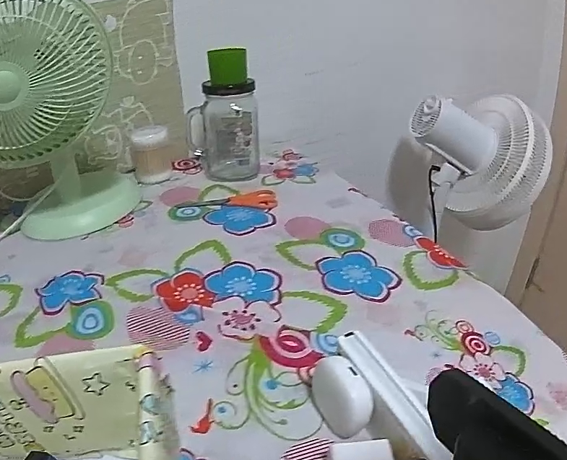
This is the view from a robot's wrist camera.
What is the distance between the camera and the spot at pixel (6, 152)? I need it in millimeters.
roughly 411 millimeters
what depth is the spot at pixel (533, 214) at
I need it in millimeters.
roughly 1249 millimeters
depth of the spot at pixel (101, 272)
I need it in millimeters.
roughly 437 millimeters
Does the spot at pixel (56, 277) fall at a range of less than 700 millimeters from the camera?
yes
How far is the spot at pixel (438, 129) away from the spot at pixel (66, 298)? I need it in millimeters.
roughly 655 millimeters
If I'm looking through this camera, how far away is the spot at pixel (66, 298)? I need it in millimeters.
roughly 387 millimeters
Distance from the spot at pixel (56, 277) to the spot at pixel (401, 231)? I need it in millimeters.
roughly 389 millimeters
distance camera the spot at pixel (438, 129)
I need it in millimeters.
roughly 751 millimeters
